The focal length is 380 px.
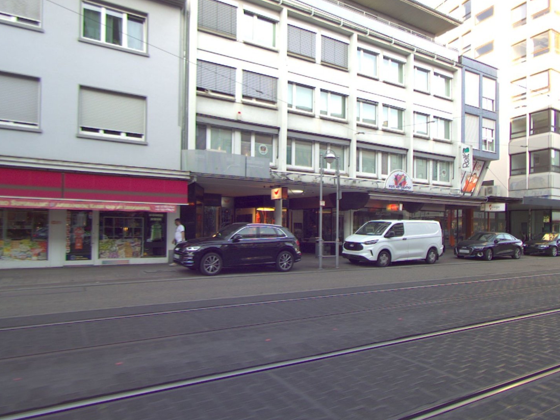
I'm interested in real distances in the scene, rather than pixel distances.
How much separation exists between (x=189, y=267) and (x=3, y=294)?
5935 millimetres

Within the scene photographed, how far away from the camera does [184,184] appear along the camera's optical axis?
14.6 m

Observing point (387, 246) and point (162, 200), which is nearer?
point (162, 200)

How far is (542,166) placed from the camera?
37494mm

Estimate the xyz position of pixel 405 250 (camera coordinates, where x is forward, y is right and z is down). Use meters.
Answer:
(16.81, 5.51, 1.69)

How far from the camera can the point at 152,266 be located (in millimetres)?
13586

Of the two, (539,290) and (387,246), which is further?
(387,246)

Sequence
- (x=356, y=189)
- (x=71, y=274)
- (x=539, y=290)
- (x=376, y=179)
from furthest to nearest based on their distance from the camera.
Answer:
1. (x=376, y=179)
2. (x=356, y=189)
3. (x=71, y=274)
4. (x=539, y=290)

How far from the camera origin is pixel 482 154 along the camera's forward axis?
27172 millimetres

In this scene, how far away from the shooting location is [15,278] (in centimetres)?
1058

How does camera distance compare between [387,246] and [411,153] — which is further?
[411,153]

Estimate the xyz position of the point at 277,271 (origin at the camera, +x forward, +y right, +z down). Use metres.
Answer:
(13.07, -0.08, 2.01)

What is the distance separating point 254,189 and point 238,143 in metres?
3.10

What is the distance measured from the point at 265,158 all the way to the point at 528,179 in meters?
27.3

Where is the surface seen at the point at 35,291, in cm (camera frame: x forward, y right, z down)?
(872, -558, 179)

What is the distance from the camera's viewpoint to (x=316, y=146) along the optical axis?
20100 mm

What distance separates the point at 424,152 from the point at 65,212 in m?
20.1

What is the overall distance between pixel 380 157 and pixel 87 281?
17410mm

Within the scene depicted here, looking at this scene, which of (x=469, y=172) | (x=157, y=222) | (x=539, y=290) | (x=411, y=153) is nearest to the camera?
(x=539, y=290)

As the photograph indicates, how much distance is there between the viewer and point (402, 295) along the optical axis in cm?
786

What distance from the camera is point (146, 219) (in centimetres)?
1524

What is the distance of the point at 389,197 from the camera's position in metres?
20.3

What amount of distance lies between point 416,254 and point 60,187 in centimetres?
1469
